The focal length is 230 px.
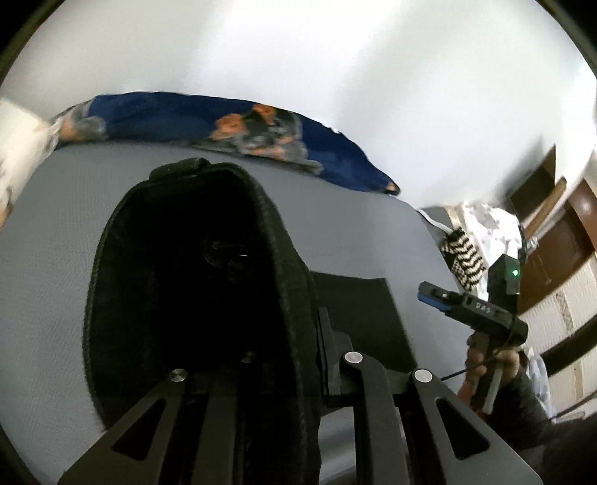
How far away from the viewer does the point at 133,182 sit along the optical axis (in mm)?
302

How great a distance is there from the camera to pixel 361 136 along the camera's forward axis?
598 mm

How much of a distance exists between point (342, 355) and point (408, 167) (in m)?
0.841

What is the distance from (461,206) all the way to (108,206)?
1.393 m

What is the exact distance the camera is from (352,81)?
1.476 ft

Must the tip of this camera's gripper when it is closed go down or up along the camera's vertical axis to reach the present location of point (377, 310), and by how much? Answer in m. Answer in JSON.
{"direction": "down", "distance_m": 0.074}

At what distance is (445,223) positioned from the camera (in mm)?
921

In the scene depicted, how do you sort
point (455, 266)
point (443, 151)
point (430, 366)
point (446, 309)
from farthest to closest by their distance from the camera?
point (455, 266) → point (443, 151) → point (430, 366) → point (446, 309)

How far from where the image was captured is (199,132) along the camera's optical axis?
0.384 metres

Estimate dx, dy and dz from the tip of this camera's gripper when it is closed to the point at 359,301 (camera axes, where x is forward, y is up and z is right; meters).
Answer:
(0.260, -0.053, 0.109)

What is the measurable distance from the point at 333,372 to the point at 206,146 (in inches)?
19.14

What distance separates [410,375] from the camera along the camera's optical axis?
67mm

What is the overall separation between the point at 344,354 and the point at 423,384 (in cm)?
3.2

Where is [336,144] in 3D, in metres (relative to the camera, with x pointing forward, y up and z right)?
(0.525, 0.269, 0.095)

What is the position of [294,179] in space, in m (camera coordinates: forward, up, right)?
(0.516, 0.169, -0.010)

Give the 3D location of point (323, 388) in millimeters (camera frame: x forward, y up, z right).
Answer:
(64, -44, 8)

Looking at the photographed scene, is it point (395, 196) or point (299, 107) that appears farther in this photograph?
point (395, 196)

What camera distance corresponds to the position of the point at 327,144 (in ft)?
1.674

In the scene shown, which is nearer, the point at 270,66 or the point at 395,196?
the point at 270,66

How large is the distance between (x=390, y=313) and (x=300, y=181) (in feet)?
1.154

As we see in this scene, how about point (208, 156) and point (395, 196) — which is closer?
point (208, 156)

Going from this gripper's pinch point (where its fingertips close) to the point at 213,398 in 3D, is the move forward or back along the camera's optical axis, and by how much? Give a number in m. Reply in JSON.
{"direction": "back", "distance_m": 0.076}

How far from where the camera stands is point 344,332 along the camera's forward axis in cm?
34.0

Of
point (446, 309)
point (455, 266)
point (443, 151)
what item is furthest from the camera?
point (455, 266)

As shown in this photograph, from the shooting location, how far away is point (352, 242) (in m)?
0.476

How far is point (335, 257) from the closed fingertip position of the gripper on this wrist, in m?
0.301

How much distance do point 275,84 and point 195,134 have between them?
21.7cm
